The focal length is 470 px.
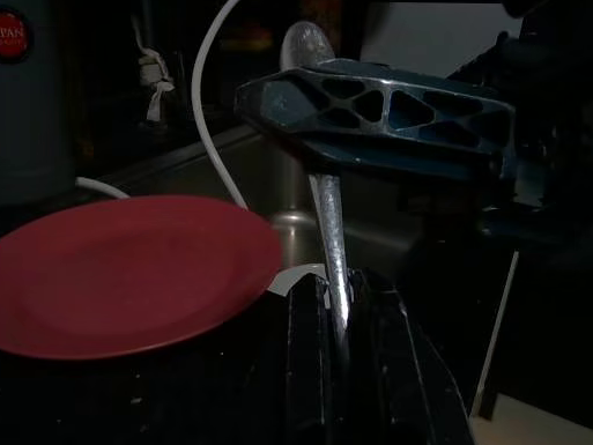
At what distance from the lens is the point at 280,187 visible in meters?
0.813

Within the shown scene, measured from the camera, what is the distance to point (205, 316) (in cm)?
30.2

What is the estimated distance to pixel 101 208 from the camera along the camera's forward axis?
0.438 metres

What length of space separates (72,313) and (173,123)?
490 mm

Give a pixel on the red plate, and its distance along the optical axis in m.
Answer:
[118,274], 0.362 m

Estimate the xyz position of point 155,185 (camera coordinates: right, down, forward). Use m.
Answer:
(-0.192, -0.051, 0.637)

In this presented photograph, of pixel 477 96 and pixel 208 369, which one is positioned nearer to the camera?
pixel 477 96

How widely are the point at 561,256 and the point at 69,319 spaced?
0.933 feet

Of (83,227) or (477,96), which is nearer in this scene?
(477,96)

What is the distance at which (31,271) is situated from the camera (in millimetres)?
352

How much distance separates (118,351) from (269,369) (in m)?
0.217

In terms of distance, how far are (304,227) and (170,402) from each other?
0.594 m

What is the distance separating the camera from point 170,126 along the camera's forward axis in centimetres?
73.7

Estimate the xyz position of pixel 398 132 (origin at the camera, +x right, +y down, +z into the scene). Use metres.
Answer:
(0.026, -0.023, 0.120)

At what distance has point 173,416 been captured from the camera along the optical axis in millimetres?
238

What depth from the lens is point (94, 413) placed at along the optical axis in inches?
9.42

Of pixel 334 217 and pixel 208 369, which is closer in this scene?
pixel 334 217

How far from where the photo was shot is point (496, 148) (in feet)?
0.412
